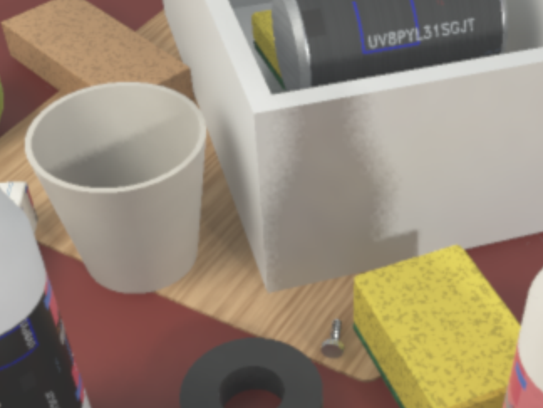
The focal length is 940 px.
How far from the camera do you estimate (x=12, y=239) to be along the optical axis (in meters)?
0.351

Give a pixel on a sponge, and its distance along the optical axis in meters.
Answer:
(439, 346), 0.435 meters

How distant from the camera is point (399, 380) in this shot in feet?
1.462

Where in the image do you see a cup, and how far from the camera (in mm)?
(118, 153), 546 mm

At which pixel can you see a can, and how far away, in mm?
[387, 22], 516 mm

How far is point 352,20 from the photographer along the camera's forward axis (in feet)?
1.685

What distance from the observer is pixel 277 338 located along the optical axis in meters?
0.496

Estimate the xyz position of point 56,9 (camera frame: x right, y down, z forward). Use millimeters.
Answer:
(-148, -133, 698)

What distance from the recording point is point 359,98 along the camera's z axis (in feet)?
1.482

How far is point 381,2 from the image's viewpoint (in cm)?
51.8

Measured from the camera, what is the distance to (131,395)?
476mm

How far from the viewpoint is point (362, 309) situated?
0.472 m
